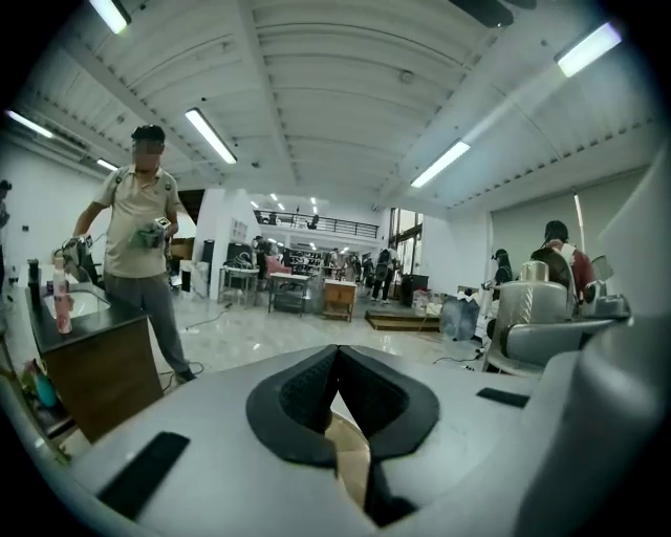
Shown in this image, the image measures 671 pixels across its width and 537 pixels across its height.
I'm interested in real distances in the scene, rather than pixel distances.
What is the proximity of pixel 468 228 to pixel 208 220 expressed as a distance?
20.730 feet

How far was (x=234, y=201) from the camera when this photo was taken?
3.292 metres

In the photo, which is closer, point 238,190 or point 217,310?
point 217,310

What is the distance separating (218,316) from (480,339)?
492.4 cm

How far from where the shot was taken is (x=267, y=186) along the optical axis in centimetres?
323.9

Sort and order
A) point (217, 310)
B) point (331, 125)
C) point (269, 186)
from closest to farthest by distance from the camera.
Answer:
point (331, 125) → point (217, 310) → point (269, 186)

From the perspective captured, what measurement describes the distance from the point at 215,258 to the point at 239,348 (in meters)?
2.522

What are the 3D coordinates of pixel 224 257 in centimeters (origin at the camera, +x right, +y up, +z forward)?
(-263.1, 24.4, 319.0)

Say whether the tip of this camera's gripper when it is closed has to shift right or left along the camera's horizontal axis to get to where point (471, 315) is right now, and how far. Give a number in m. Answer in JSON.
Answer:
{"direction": "right", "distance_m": 2.556}

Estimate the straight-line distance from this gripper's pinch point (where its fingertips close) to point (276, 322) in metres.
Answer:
2.792

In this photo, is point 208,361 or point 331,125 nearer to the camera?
point 208,361

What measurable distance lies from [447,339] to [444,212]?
10.137 ft

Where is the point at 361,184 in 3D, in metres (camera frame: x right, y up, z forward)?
(0.484, 1.855, 3.240)

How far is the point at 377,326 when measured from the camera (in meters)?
2.826

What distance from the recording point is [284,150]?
2087mm

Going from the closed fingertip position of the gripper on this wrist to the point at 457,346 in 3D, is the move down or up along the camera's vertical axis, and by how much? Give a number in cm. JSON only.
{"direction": "down", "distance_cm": 130.9}

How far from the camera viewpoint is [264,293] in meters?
3.409

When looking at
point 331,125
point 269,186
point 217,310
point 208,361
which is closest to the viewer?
point 208,361

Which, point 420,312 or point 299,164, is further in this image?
point 420,312

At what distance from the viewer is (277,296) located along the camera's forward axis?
3294 millimetres

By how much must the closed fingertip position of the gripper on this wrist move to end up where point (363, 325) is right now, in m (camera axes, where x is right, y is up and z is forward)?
(0.463, -1.077, 2.872)

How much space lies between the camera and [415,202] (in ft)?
11.526

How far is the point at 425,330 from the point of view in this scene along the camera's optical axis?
291.4 centimetres

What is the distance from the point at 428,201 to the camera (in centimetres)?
351.9

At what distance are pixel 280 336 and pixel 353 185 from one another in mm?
3319

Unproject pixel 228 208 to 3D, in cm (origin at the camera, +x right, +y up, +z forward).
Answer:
(-266.0, 143.6, 321.2)

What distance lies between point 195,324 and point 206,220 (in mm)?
2926
